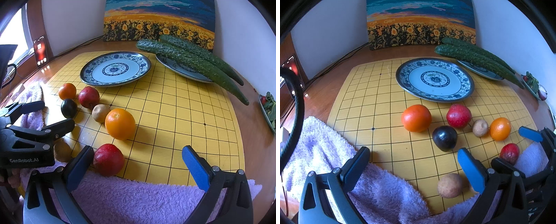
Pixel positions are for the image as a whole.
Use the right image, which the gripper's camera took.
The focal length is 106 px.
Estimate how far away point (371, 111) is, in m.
0.148
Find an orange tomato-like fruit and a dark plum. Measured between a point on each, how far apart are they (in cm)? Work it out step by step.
Orange tomato-like fruit: pixel (416, 118), depth ≈ 10.9 cm
Dark plum: pixel (444, 138), depth ≈ 9.9 cm
Difference across the image ≈ 3.4 cm
Depth difference = 10.9 - 9.9 = 1.0 cm
Total distance = √(difference across the image² + depth difference²) = √(3.4² + 1.0²) = 3.5 cm
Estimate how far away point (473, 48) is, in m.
0.234
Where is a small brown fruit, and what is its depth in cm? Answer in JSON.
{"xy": [480, 128], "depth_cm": 11.1}
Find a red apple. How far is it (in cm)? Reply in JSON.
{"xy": [459, 116], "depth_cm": 11.2}
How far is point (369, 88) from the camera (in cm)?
18.0
